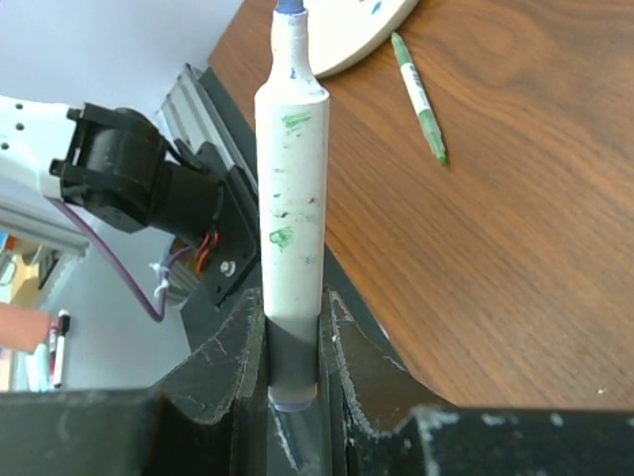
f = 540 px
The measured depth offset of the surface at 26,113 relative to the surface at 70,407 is 35.7 cm.
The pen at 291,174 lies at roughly 9.8 cm from the camera.
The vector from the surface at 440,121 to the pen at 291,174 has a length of 26.7 cm.
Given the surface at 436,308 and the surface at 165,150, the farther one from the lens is the surface at 165,150.
